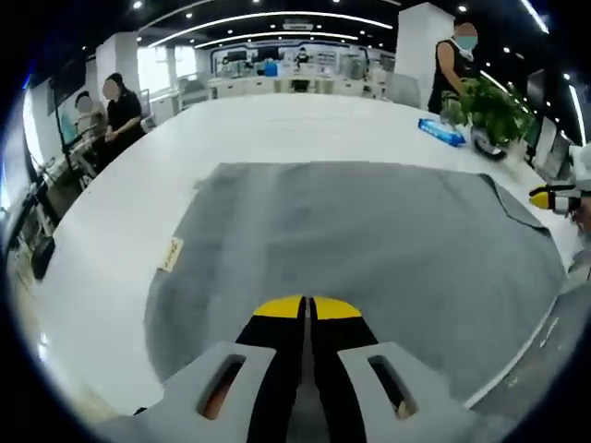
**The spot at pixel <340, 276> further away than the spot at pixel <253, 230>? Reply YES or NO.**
NO

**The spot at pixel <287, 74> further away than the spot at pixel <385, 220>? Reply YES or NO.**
YES

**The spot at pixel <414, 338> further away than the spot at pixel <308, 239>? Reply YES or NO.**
NO

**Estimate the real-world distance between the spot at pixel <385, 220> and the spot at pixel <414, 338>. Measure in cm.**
13.1

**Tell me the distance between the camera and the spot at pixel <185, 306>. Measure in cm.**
12.5

